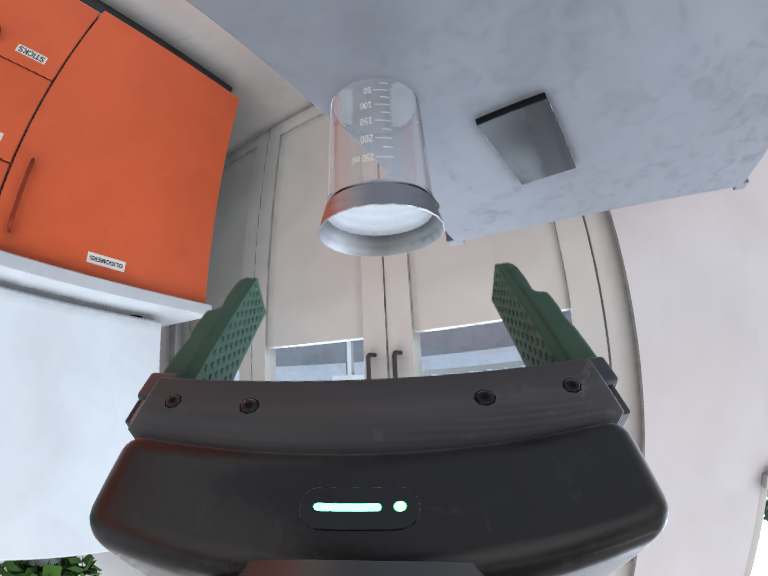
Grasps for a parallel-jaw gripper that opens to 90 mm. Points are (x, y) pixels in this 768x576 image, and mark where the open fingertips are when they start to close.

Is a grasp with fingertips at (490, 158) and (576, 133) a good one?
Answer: Yes

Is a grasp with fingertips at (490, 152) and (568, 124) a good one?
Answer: Yes

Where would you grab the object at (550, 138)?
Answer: [[491, 158], [573, 129]]

